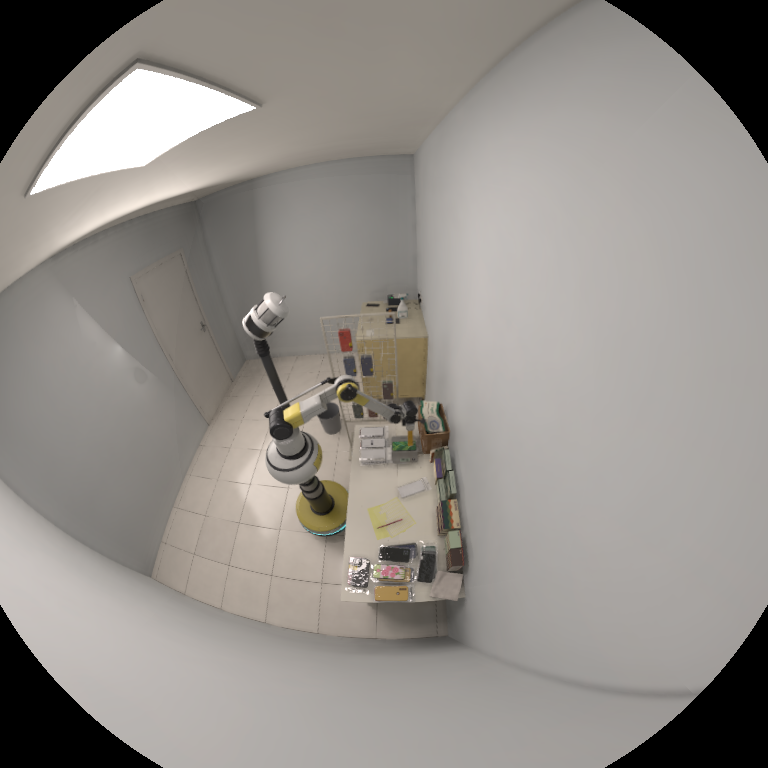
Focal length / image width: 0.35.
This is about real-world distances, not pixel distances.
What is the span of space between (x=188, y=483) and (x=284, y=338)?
237.9 centimetres

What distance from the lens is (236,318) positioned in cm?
343.0

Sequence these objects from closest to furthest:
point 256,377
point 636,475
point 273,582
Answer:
point 636,475
point 273,582
point 256,377

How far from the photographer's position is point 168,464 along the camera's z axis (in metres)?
2.081

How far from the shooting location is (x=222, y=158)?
98.6 cm

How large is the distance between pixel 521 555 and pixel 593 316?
23.64 inches

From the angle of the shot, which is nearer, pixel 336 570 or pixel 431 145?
pixel 431 145

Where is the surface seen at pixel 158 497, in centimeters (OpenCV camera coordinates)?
(-227.2, 114.3, 183.5)

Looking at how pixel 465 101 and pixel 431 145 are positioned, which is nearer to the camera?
pixel 465 101

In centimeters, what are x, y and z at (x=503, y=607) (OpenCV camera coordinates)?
(37.4, 70.0, 56.9)

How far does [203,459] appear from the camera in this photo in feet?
8.199

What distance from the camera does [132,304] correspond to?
163.0 centimetres

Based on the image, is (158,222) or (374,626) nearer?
(374,626)

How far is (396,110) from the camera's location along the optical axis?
75.4cm

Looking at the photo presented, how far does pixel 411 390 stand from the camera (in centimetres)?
287.9

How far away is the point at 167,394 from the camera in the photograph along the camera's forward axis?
2.181 m

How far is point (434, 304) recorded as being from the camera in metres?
1.951

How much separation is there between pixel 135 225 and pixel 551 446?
3.352 metres

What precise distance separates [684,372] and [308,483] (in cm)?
173.2

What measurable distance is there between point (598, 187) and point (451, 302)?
115.2 cm

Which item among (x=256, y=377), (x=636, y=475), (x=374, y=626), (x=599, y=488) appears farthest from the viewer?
(x=256, y=377)

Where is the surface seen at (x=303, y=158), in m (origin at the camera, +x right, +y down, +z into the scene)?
(-0.730, -2.044, 1.733)

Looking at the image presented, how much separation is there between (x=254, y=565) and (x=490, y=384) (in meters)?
2.243
